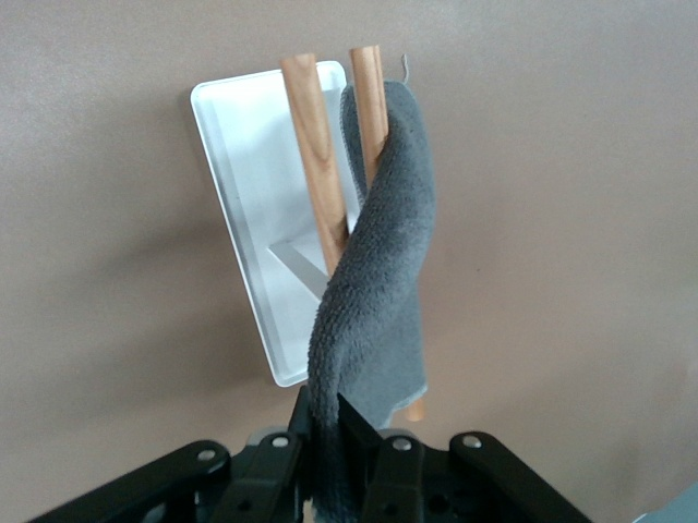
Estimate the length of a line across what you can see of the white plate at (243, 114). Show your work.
True span ≈ 23.8 cm
Edges: (233, 78), (304, 378)
Apparent span = sqrt((304 - 233)^2 + (378 - 78)^2) = 308 px
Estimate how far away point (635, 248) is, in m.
0.50
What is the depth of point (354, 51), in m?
0.20
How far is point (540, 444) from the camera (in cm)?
55.3
